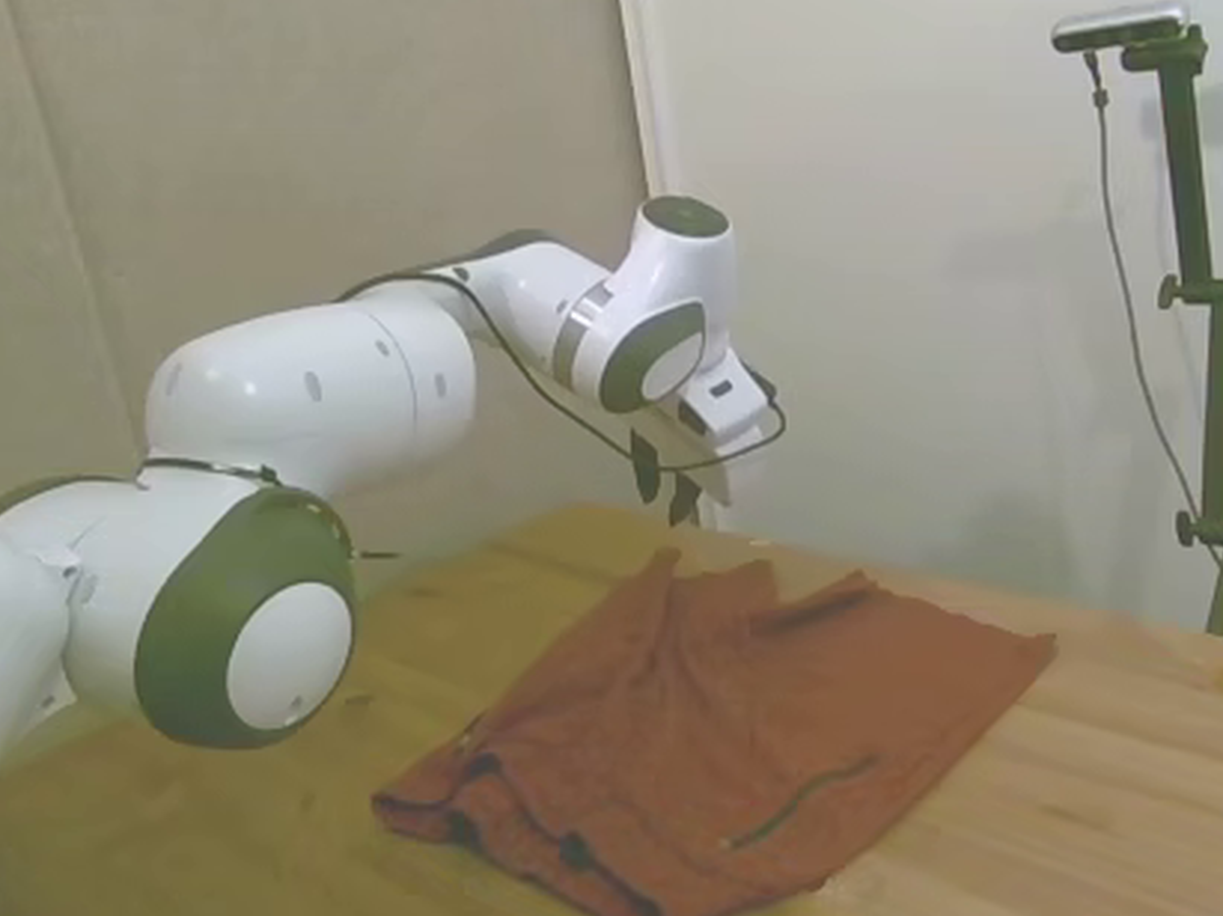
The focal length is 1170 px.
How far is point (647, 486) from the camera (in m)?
1.12
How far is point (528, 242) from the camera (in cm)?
89.8
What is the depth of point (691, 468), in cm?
102.2
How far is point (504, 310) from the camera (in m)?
0.87
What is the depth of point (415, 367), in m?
0.64
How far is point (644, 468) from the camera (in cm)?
110.5
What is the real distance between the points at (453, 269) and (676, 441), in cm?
27.3
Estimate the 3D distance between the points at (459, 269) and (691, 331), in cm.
17.4
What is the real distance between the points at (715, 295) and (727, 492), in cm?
17.9
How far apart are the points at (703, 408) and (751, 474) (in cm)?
8.2
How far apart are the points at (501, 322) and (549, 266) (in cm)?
5.5
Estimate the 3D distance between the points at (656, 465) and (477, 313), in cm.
30.1
